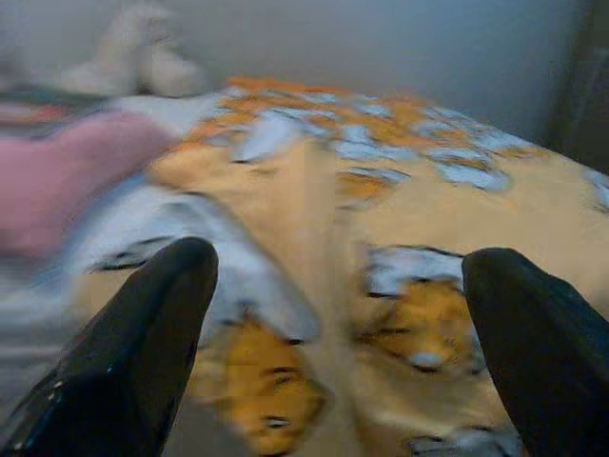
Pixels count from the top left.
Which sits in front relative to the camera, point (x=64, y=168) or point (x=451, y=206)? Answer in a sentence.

Checking point (x=64, y=168) against point (x=451, y=206), the one with less depth is point (x=64, y=168).

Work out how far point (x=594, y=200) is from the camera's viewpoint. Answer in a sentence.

The depth at point (x=594, y=200) is 619 millimetres.

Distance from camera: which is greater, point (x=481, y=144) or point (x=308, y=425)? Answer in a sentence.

Comparing how far point (x=481, y=144) and point (x=308, y=425) are from the camera, the farther is point (x=481, y=144).

